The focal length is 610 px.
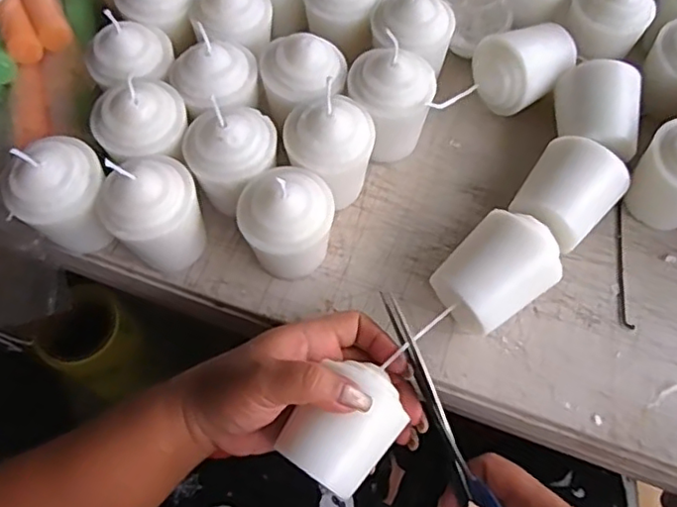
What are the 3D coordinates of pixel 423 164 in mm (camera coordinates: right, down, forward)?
(62, -64, 442)

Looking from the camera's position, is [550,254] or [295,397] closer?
[295,397]

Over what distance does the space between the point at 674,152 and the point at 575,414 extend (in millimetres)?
173

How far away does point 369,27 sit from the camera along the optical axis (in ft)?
1.429

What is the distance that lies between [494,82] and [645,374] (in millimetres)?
220

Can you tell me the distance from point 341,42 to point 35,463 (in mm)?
332

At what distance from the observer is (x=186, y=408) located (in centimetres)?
32.9

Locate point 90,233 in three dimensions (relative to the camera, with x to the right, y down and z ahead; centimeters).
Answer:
(-15.6, -1.3, 38.2)

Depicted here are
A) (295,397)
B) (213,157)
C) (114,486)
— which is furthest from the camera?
(213,157)

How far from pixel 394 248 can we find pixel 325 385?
0.461 feet

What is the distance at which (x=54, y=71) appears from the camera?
0.448 m

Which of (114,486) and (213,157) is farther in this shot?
(213,157)

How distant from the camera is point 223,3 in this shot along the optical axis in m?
0.421

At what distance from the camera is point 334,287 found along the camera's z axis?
1.314 ft

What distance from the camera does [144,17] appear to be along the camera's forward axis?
0.422 metres

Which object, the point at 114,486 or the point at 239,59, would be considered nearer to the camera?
the point at 114,486

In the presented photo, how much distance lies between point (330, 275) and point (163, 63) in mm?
184

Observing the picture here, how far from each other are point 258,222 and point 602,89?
0.250 metres

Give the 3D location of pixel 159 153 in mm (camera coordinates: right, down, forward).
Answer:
(-112, -62, 379)

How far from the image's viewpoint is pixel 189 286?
40.4 centimetres

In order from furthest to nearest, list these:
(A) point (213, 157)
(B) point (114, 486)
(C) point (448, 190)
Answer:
(C) point (448, 190), (A) point (213, 157), (B) point (114, 486)

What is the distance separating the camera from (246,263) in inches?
16.01

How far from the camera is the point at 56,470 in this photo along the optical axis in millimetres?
326
